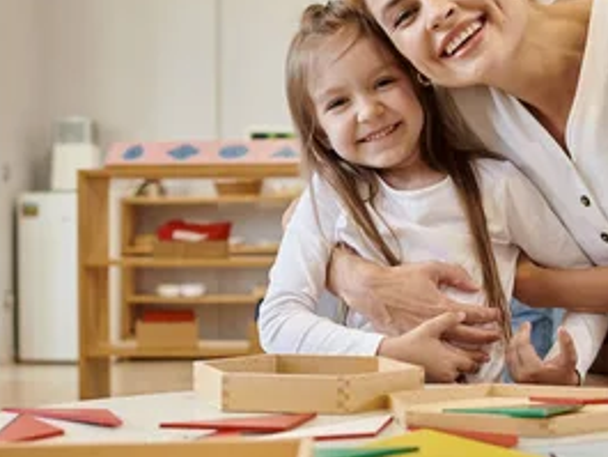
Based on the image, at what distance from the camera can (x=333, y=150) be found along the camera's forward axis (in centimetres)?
171

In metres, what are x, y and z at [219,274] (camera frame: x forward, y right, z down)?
(7.76, -0.51, 0.27)

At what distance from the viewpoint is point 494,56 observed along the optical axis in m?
1.51

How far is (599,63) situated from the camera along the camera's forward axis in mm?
1518

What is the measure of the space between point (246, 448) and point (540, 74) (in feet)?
2.95

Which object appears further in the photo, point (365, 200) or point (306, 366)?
point (365, 200)

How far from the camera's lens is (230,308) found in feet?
25.4

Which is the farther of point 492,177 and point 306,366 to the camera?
point 492,177

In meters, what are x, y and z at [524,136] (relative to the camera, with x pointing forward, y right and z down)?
(1.59, 0.27, -0.11)

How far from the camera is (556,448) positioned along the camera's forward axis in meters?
0.93

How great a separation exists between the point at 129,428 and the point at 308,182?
0.67 m

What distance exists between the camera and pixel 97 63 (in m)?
7.87

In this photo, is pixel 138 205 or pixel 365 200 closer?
pixel 365 200

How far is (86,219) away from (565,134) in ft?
10.4

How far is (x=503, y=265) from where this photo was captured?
1.59m

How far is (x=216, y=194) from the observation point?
743cm

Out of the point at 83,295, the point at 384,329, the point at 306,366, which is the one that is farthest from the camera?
the point at 83,295

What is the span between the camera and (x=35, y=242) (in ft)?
24.2

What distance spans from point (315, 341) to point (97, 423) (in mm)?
429

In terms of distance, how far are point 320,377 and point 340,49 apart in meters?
0.63

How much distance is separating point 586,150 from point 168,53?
21.3 ft

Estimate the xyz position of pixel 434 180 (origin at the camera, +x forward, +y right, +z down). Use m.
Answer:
(1.65, 0.17, -0.06)

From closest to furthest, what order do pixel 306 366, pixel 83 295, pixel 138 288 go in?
1. pixel 306 366
2. pixel 83 295
3. pixel 138 288
